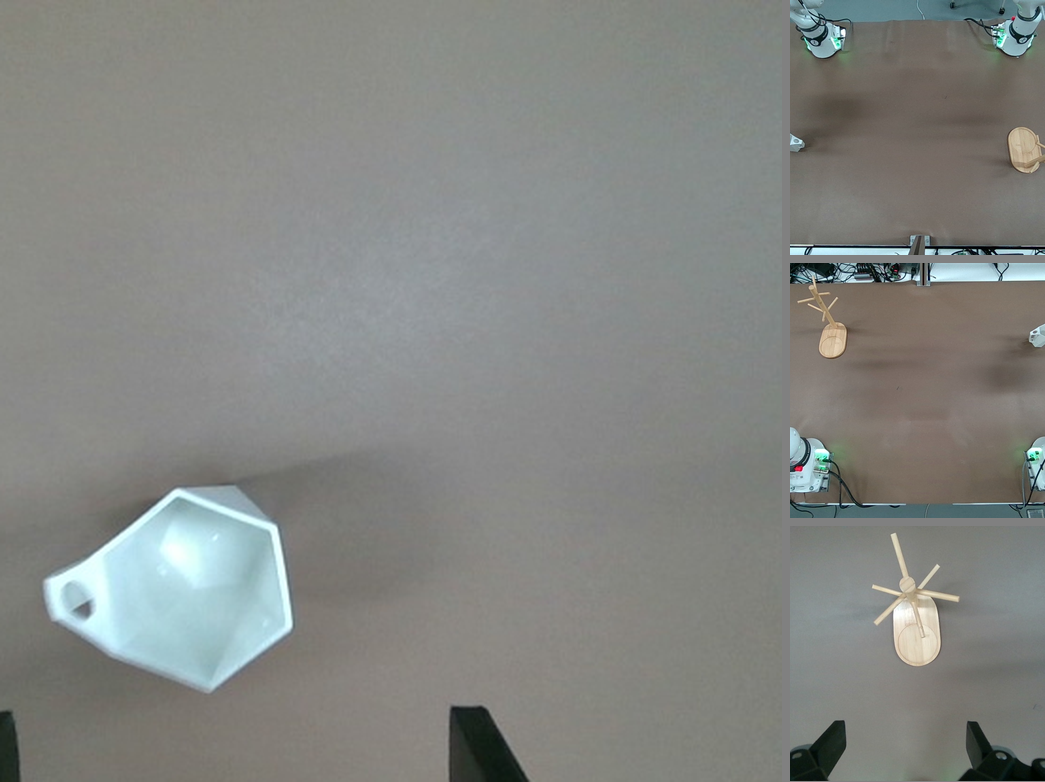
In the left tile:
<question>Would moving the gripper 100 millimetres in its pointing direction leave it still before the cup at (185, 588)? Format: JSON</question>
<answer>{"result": true}</answer>
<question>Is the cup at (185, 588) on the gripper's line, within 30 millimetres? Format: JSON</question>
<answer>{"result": false}</answer>
